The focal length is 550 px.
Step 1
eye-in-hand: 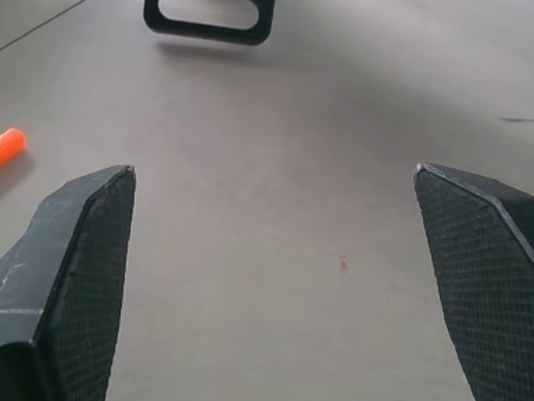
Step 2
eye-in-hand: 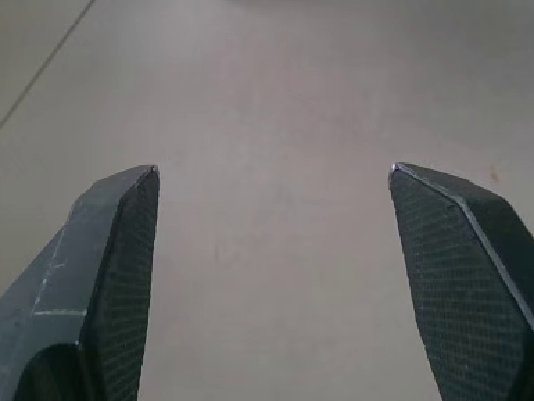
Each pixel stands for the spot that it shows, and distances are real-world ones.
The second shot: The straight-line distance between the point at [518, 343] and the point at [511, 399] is 0.3 in.
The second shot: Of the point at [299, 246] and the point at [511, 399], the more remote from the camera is the point at [299, 246].
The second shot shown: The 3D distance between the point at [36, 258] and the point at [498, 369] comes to 2.3 in.
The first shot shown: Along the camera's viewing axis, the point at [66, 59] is 11.4 in out.
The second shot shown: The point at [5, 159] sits 9.1 in from the camera.
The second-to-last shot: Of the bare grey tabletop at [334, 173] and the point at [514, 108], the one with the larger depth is the point at [514, 108].
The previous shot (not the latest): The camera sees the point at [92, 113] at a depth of 10.4 in.
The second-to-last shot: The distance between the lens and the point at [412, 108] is 12.4 in.
